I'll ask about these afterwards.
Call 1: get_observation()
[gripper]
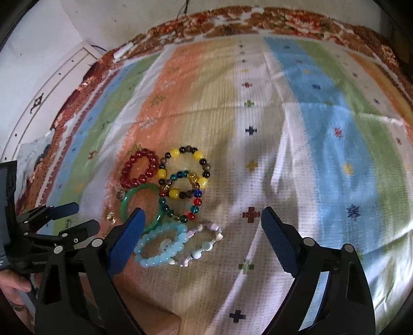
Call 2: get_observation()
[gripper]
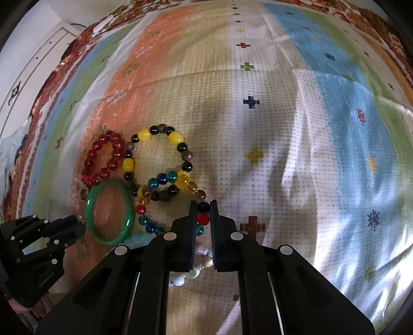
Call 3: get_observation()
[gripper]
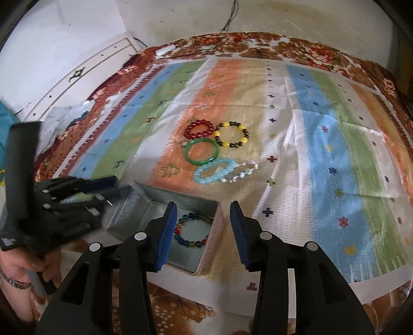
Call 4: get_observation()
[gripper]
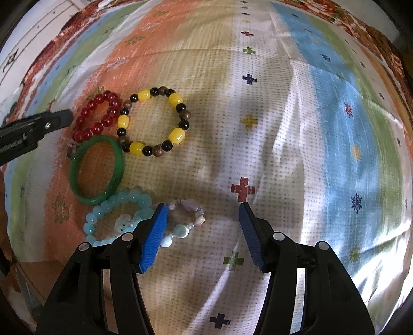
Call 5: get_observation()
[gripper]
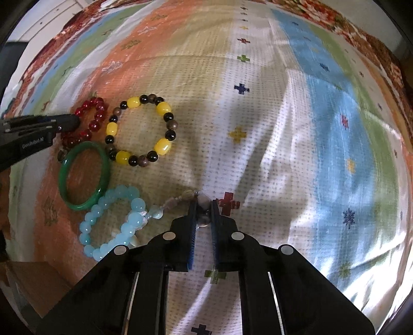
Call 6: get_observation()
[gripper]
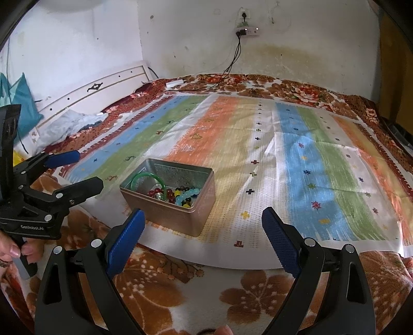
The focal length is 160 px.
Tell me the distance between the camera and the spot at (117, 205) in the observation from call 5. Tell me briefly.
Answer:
About 11.6 centimeters from the camera.
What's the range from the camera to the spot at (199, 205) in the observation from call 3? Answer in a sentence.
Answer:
I'd estimate 20.7 centimeters.
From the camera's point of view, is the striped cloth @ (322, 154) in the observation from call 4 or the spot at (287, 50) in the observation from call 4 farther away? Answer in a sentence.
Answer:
I'd go with the spot at (287, 50) in the observation from call 4.
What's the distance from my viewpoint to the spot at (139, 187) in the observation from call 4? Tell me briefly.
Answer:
About 12.6 centimeters from the camera.
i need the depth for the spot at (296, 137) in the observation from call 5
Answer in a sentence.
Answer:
The depth is 13.0 centimeters.
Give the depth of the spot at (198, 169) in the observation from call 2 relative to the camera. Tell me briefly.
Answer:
13.4 centimeters, roughly.
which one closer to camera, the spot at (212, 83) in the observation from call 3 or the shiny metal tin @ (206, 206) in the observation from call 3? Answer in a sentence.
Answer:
The shiny metal tin @ (206, 206) in the observation from call 3 is closer.
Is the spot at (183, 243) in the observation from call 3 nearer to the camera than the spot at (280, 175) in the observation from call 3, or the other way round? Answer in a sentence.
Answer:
The spot at (183, 243) in the observation from call 3 is closer.
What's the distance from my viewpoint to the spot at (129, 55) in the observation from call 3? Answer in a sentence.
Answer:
I'd estimate 92.3 centimeters.
